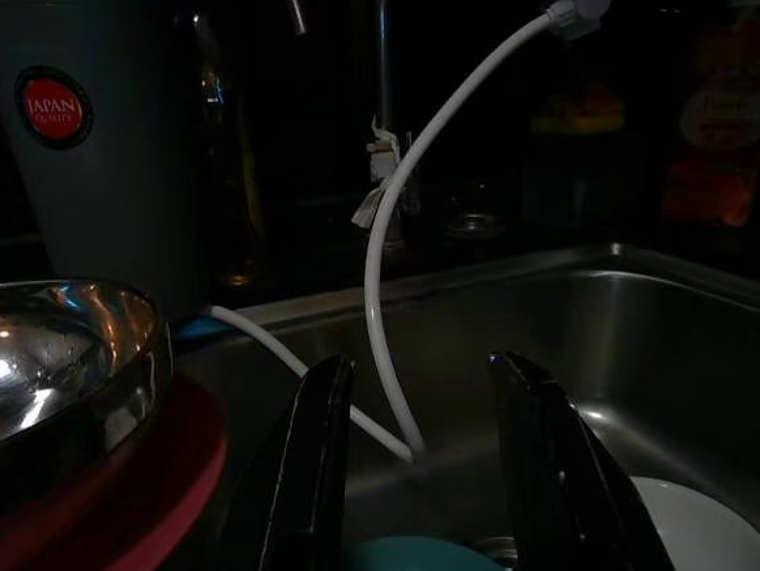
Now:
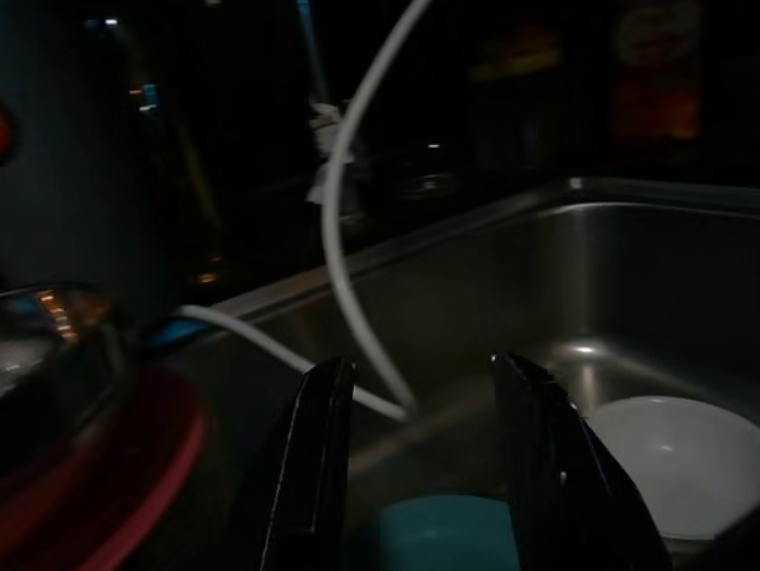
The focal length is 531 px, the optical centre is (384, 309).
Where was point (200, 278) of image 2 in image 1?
[231, 280]
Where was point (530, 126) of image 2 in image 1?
[582, 185]
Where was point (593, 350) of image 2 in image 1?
[605, 418]
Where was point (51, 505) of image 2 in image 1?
[69, 517]
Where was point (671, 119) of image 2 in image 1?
[723, 205]
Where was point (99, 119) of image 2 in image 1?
[169, 116]
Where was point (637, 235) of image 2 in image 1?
[670, 314]
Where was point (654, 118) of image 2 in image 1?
[707, 200]
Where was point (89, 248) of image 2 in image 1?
[134, 239]
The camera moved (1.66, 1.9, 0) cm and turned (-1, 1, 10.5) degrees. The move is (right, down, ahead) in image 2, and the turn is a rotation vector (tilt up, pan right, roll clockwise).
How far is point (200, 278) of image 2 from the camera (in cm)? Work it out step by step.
In image 1: (231, 280)
Lens distortion: small
Without the rotation = (231, 280) rotated by (1, -1, -10.5) degrees = (217, 300)
Shift in y = 300 - 278 = 22 px
Pixels from centre = 300 - 309 = -9 px
Depth = (focal length · move down - pixels from centre · move ahead) / shift = (531 · 1.9 - (-9) · 0) / 22 = (1008.9 - 0) / 22 = 1008.9 / 22 = 45.9 cm
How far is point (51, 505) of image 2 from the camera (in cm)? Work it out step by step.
In image 1: (69, 517)
Lens distortion: small
Without the rotation = (69, 517) rotated by (1, -1, -10.5) degrees = (102, 563)
Shift in y = 563 - 505 = 58 px
Pixels from centre = 563 - 309 = 254 px
Depth = (focal length · move down - pixels from centre · move ahead) / shift = (531 · 1.9 - 254 · 0) / 58 = (1008.9 - 0) / 58 = 1008.9 / 58 = 17.4 cm
